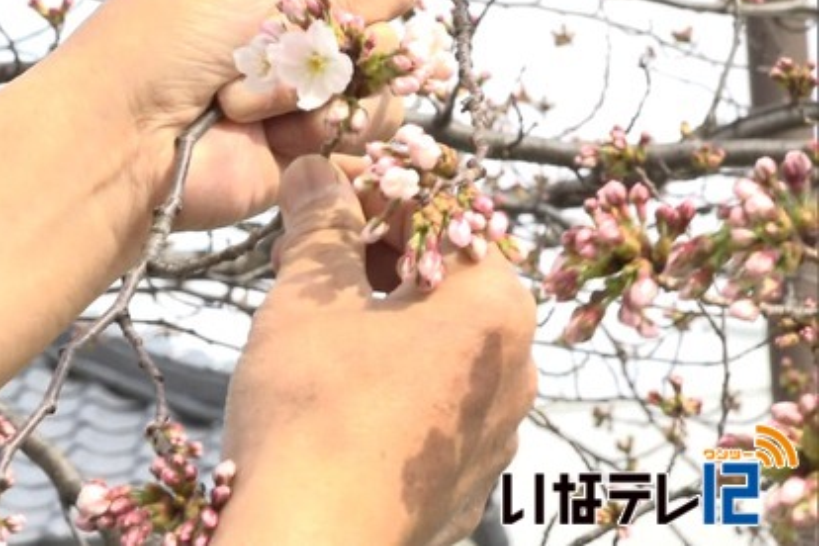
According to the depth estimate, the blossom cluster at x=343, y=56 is 677mm from the camera.
